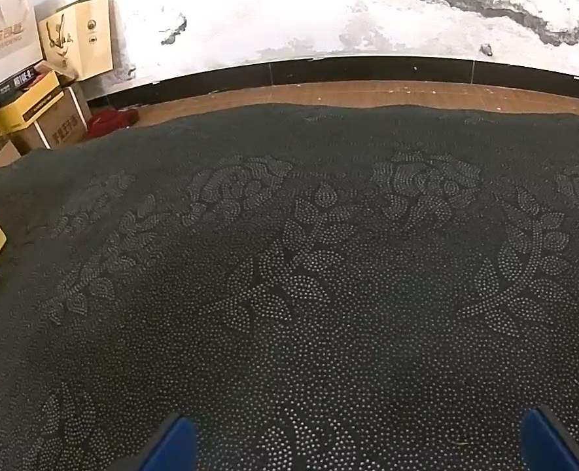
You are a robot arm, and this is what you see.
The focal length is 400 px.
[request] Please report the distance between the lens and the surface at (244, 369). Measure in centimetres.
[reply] ~22.1 centimetres.
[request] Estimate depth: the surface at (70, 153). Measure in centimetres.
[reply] ~49.1 centimetres.
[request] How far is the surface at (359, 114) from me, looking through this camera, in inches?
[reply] ~16.1 inches.
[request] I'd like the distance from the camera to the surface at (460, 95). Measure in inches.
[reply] ~53.0 inches.
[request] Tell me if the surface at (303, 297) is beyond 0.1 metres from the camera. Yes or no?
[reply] Yes.
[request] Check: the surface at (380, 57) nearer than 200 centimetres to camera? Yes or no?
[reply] Yes.
